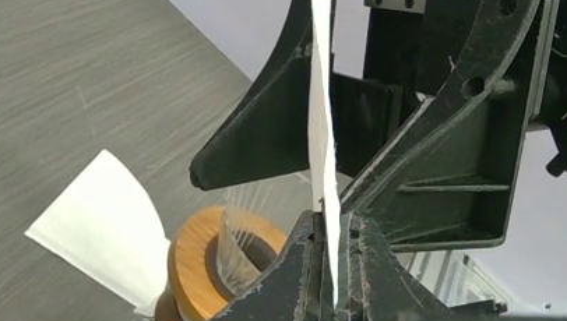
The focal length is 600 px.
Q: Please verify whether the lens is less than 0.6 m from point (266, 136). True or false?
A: true
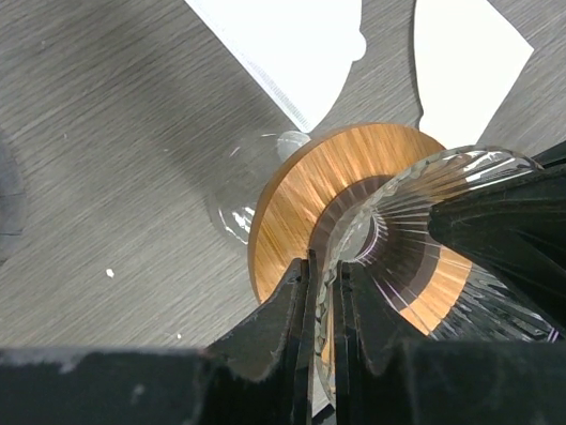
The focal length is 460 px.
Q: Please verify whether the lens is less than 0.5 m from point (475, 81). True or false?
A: true
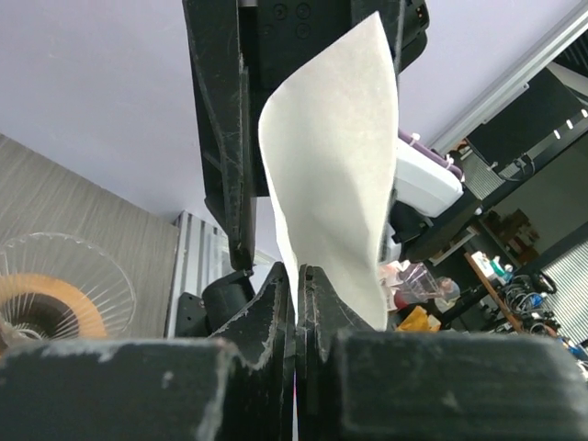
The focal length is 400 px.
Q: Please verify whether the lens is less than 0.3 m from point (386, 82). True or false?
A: true
